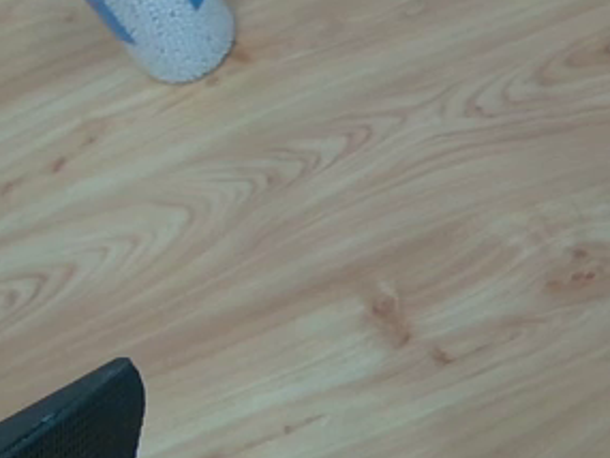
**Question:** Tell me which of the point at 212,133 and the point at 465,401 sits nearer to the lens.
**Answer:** The point at 465,401.

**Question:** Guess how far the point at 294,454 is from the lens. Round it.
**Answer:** 37 cm.

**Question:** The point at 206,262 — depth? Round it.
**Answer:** 42 cm.

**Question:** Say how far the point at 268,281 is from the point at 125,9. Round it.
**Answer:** 15 cm.

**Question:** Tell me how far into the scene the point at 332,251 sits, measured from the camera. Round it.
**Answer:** 41 cm.

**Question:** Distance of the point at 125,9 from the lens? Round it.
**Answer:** 42 cm.

